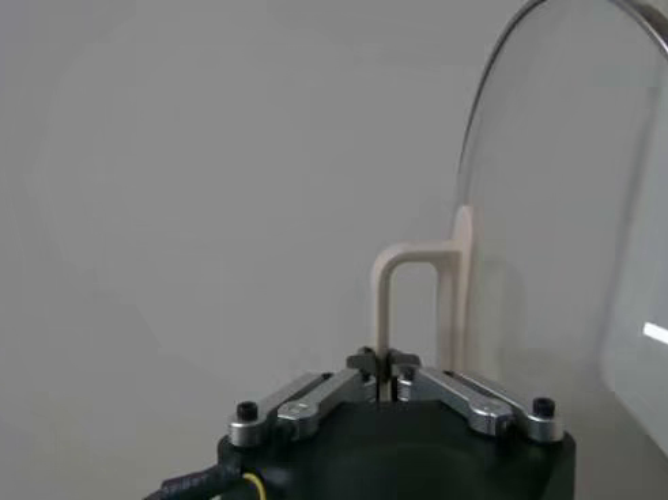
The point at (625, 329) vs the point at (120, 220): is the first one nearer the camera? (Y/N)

Y

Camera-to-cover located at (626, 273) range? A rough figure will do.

approximately 50 cm

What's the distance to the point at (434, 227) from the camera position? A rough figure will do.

approximately 54 cm

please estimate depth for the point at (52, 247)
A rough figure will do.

approximately 61 cm

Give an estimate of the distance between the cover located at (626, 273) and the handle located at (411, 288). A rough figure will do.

approximately 25 cm

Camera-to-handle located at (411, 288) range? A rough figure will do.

approximately 56 cm

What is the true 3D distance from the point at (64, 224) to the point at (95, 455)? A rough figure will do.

approximately 34 cm

